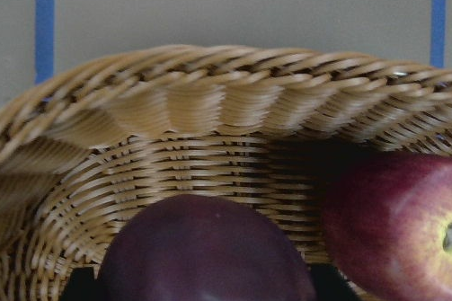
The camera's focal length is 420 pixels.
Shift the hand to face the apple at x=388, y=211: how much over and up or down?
right: 3.3 inches, then up: 0.8 inches
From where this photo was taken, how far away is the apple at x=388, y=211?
7.1 inches
